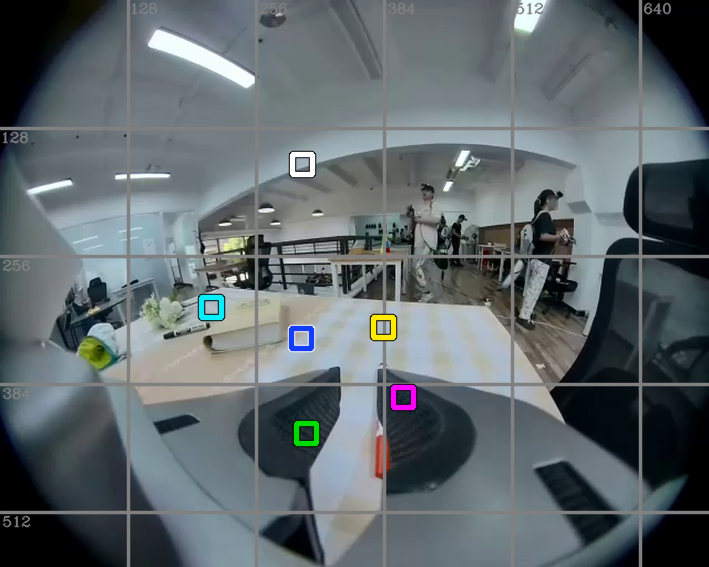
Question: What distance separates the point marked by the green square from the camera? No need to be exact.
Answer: Around 54 mm.

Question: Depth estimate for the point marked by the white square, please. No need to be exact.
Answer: Close to 2148 mm.

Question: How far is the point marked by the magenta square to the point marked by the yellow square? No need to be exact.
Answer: That's roughly 300 mm.

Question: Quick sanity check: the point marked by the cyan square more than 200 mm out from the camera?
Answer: yes

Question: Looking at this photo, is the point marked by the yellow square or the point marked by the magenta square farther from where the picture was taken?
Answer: The point marked by the yellow square is the more distant one.

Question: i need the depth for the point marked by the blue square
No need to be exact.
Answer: Approximately 327 mm.

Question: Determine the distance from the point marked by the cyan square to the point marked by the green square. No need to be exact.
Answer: 715 mm or so.

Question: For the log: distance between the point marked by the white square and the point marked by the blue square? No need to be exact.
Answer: Just about 2811 mm.

